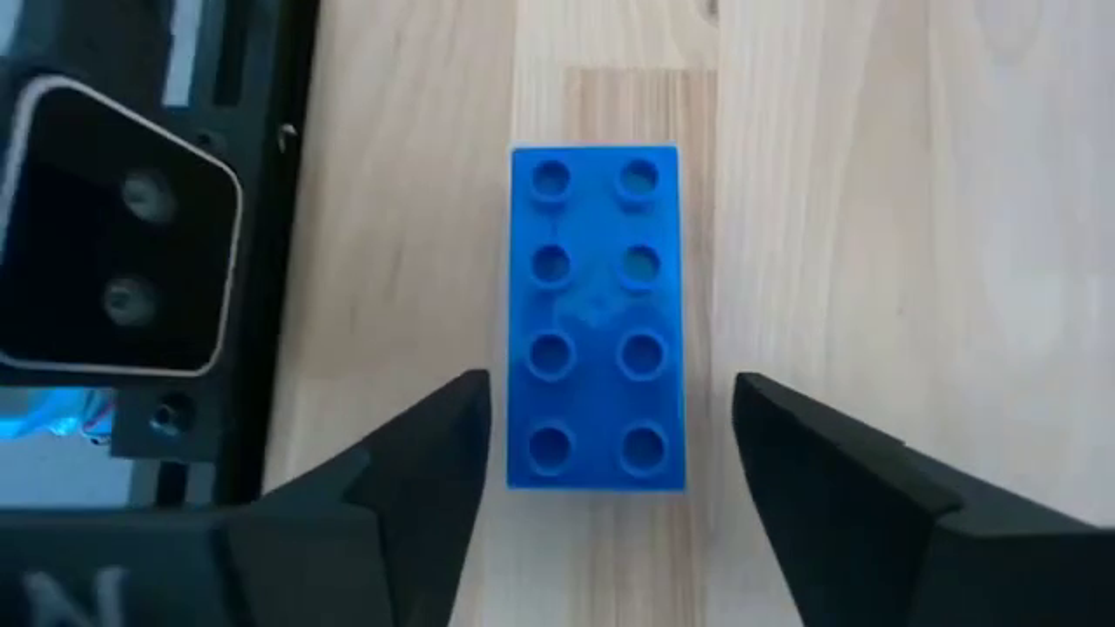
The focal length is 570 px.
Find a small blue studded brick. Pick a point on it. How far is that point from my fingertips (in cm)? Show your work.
Where the fingertips would meet: pixel (610, 404), depth ≈ 10.9 cm
Small blue studded brick: pixel (596, 317), depth ≈ 9.9 cm
Ahead = object depth - fingertip depth = 9.9 - 10.9 = -1.0 cm
Right of the fingertips ≈ -0.3 cm
Down from the fingertips ≈ -1.7 cm
Total distance = √(ahead² + right² + down²) = √((-1.0)² + (-0.3)² + (-1.7)²) = 2.0 cm
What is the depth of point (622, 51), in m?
0.128
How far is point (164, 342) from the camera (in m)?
0.094
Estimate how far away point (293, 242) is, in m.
0.125
